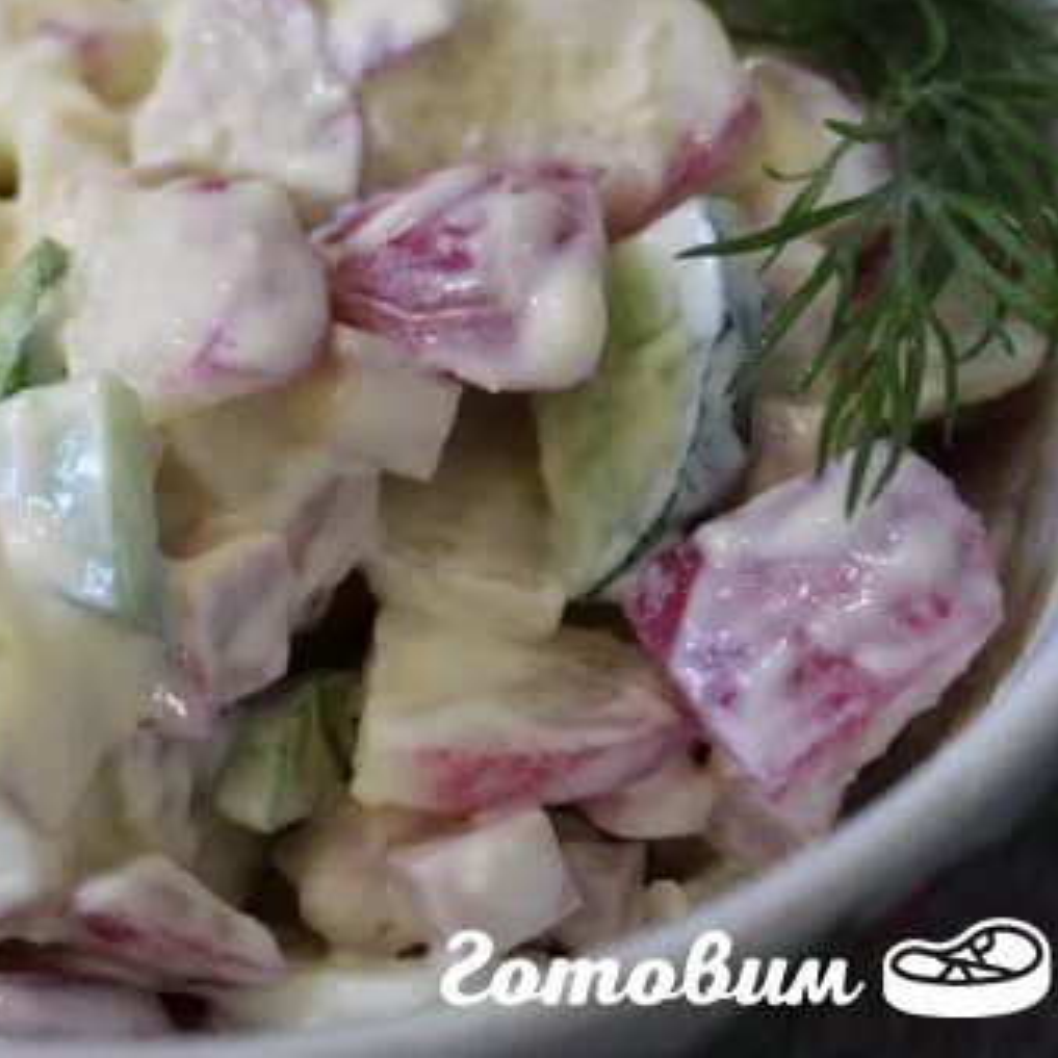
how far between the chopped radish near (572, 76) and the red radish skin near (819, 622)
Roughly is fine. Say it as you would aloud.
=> Two inches.
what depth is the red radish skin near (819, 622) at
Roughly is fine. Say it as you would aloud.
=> Nine inches.
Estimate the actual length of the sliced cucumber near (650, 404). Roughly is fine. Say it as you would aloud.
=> One inch.
